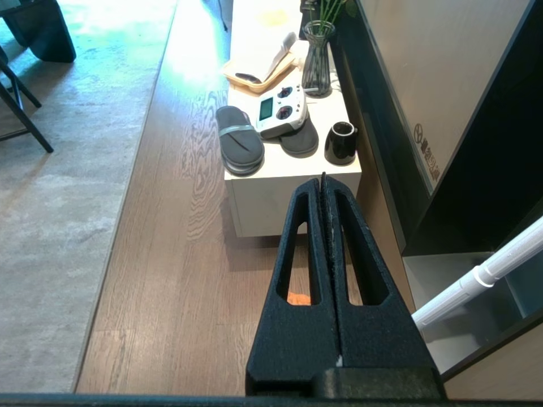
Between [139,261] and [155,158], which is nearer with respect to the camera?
[139,261]

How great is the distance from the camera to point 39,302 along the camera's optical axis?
122.8 cm

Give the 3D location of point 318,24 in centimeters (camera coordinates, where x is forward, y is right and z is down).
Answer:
(107.9, 14.2, -53.7)

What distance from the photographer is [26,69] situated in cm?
206.6

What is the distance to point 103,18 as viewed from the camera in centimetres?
238.8

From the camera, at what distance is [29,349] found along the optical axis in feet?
3.74

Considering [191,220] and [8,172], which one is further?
[8,172]

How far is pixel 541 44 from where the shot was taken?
0.44m

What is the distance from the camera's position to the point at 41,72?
6.711 ft

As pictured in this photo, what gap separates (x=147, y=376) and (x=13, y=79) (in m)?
1.43

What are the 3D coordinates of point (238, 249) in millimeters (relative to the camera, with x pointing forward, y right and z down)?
(1316, -118, 163)

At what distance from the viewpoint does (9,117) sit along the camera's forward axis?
181.8cm

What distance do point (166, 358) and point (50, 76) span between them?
1715mm

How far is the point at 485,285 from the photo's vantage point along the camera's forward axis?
0.54 m

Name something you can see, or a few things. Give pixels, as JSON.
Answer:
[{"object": "cloth", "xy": [299, 298]}]

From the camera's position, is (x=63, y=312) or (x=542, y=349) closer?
(x=542, y=349)

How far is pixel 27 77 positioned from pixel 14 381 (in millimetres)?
1622

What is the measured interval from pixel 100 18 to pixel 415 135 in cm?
239.5
